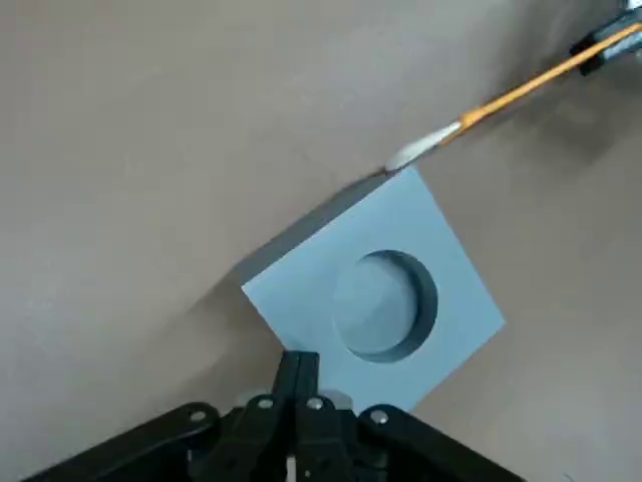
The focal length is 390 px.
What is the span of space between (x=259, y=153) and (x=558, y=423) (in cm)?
29.7

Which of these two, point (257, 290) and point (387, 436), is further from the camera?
point (257, 290)

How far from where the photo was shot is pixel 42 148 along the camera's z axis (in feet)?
0.662

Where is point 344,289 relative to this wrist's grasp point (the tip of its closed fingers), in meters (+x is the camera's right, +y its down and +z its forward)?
(0.018, -0.031, 0.020)

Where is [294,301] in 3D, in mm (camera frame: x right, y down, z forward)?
(-11, 22, 158)

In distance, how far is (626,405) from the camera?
0.312m

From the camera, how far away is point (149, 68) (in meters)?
0.212

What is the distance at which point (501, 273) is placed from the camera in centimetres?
27.5

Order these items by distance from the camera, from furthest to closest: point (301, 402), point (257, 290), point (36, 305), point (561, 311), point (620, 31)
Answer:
1. point (561, 311)
2. point (620, 31)
3. point (36, 305)
4. point (257, 290)
5. point (301, 402)

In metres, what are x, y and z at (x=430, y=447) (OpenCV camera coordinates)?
(0.025, 0.047, 0.090)

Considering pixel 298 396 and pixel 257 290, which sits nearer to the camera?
pixel 298 396

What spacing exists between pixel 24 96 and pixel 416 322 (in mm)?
228

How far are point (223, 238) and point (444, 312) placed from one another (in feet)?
0.424

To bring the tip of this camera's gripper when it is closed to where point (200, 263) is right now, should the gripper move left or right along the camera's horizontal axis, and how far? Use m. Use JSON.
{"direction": "left", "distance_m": 0.063}

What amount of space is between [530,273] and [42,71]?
0.326 metres

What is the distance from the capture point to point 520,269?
0.913 ft

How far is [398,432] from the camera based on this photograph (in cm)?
9.6

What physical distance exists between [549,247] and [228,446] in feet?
0.909

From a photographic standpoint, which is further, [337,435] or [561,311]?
[561,311]

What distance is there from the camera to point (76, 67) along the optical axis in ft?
0.667

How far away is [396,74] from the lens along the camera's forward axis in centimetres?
24.7

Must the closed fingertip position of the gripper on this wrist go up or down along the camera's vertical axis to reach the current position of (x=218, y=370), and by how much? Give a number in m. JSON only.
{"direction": "down", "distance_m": 0.023}

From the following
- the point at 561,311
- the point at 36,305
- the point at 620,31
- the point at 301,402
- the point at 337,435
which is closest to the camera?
the point at 337,435

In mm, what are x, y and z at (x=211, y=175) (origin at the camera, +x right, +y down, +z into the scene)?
(-64, -41, 223)

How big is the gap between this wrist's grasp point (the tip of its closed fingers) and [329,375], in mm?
14

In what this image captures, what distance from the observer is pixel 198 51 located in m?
0.217

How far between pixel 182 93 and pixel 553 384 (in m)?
0.325
